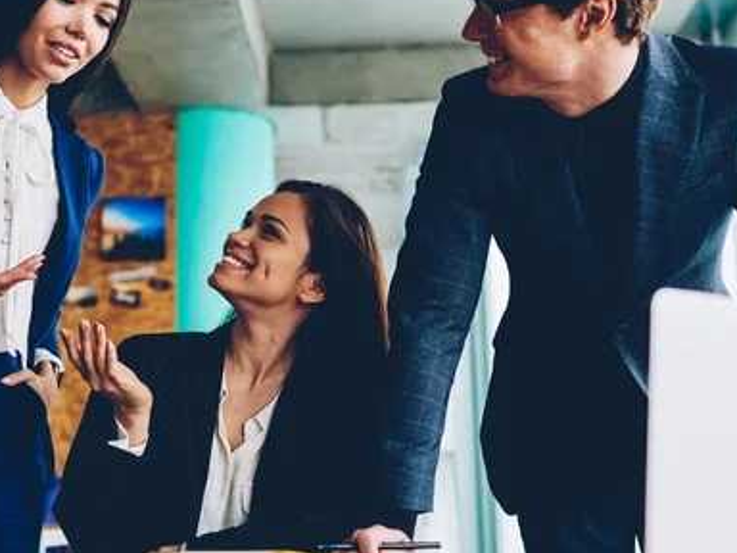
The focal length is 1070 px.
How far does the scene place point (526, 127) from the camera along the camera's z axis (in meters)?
1.63

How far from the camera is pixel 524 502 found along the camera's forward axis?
1627 millimetres

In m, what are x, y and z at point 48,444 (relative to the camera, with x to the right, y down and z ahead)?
(-0.53, 0.28, 1.73)

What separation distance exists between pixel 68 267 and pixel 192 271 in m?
3.72

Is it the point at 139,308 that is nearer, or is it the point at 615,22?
the point at 615,22

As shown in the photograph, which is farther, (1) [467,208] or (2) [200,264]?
(2) [200,264]

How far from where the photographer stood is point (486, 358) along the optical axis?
673 cm

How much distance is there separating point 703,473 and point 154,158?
5.18 metres

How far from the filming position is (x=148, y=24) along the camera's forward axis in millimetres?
4681

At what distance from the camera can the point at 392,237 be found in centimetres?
876

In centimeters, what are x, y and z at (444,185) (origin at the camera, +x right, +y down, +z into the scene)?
(12, -14, 165)

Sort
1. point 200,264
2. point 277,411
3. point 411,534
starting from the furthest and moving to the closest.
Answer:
1. point 200,264
2. point 277,411
3. point 411,534

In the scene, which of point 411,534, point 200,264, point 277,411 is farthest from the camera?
point 200,264

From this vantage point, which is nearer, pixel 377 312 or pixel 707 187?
pixel 707 187

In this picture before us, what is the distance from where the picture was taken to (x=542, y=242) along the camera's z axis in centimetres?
160

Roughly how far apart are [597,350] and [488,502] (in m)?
5.27

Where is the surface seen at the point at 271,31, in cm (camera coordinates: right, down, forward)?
(-53, -135, 583)

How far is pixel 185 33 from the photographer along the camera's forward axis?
4.80 m

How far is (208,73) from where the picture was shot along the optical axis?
5322mm

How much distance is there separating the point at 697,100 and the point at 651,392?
980 mm

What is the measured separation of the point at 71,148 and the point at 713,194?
40.2 inches

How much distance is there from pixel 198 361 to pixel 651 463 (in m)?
1.35

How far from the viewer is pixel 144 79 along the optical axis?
5348 mm
